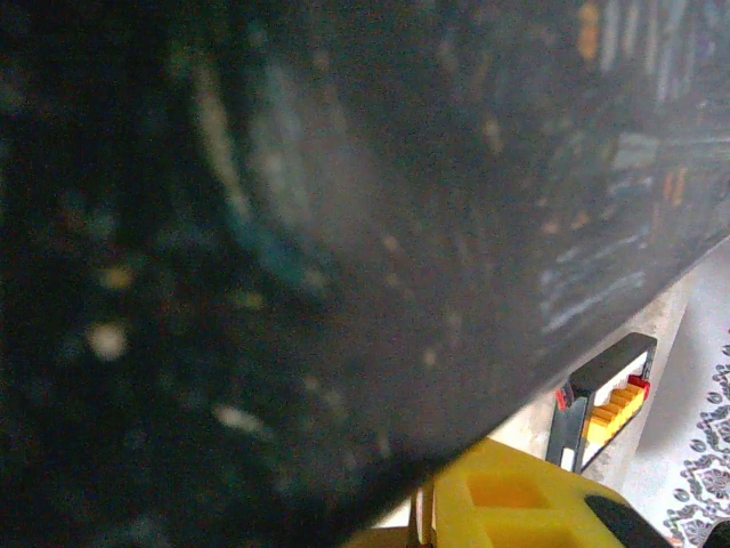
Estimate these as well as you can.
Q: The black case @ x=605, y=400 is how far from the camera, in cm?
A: 30.0 centimetres
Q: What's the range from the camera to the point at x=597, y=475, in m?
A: 0.406 metres
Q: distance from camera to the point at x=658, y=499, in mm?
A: 527 millimetres
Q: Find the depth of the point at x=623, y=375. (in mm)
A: 317 millimetres
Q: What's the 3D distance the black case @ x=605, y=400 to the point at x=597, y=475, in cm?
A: 15.5 centimetres
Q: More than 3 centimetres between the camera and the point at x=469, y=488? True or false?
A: true
